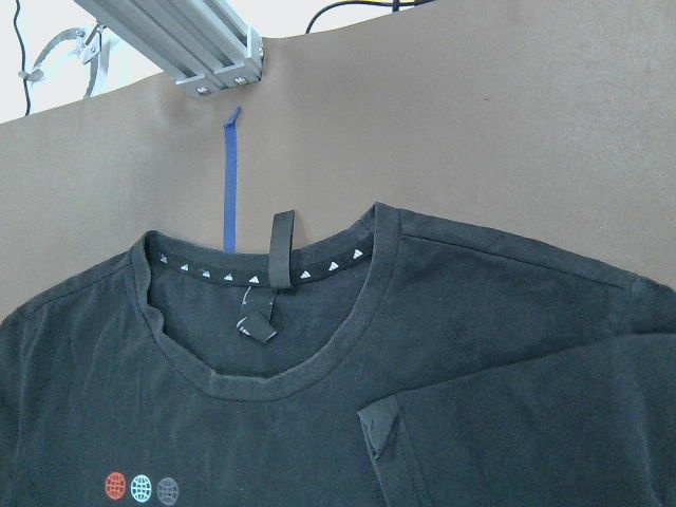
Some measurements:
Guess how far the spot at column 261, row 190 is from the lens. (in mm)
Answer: 352 mm
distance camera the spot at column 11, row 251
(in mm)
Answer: 432 mm
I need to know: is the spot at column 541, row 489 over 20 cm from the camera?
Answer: yes
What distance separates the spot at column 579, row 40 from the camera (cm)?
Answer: 29.4 cm
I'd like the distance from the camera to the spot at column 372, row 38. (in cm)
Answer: 34.4 cm
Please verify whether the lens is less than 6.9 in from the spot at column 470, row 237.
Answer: no
